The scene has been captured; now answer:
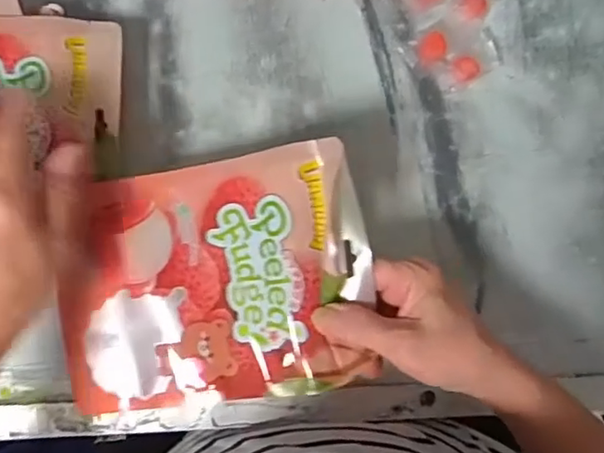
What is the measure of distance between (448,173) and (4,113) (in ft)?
1.018

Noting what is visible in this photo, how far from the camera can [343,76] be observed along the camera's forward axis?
18.37 inches

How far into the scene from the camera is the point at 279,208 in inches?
14.82

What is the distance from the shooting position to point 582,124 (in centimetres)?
47.0

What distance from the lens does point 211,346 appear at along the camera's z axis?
15.39 inches

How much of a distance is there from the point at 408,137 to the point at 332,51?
9.1 centimetres

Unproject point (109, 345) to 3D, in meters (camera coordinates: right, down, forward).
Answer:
(-0.130, 0.081, 0.401)

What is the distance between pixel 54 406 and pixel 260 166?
0.232 meters

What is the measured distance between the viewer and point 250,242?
38.9 cm

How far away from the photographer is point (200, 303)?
39.4 centimetres

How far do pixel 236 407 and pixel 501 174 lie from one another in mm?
265

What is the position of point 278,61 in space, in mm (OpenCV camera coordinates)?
(-19, -129, 468)

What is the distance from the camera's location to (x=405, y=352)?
0.358m

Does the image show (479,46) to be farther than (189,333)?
Yes

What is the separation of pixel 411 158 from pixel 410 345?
6.39 inches

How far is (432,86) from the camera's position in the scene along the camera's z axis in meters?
0.464

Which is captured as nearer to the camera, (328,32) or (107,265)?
(107,265)

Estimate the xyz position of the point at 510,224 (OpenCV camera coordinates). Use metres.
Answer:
(0.159, -0.002, 0.460)

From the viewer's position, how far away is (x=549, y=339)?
1.466 ft

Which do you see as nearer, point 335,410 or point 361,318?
point 361,318

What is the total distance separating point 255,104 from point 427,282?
197 mm
